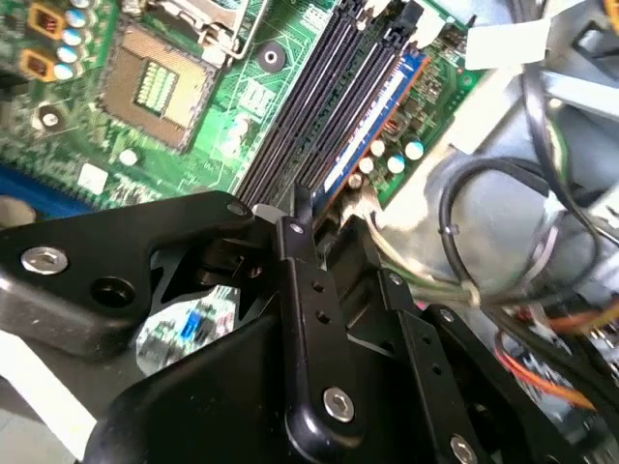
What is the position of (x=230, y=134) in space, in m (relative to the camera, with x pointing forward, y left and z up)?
(0.176, 0.036, 0.045)

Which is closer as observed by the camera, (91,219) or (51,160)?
(91,219)

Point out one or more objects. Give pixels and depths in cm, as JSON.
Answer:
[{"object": "ram", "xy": [372, 127], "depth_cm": 14.5}, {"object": "square metal processor socket", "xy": [156, 81], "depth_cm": 16.5}]

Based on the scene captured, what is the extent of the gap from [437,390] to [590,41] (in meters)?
0.163

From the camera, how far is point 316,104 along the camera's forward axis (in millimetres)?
164

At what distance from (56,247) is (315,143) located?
12.3 cm

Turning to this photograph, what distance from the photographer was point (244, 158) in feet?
0.597

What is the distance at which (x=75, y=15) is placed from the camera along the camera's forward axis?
149 mm

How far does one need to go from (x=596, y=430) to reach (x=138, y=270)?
21.9cm

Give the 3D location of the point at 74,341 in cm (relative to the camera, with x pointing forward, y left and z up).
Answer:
(6.2, 3.8, -1.8)

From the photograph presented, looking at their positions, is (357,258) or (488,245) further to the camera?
(488,245)

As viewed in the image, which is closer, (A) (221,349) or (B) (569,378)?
(A) (221,349)

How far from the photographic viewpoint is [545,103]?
5.54 inches

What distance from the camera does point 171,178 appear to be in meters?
0.188

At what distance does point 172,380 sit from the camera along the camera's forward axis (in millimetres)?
60

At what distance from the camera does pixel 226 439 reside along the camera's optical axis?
5.6 cm

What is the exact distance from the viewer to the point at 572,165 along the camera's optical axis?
18.5 centimetres

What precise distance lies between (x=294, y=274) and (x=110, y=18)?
0.452 ft
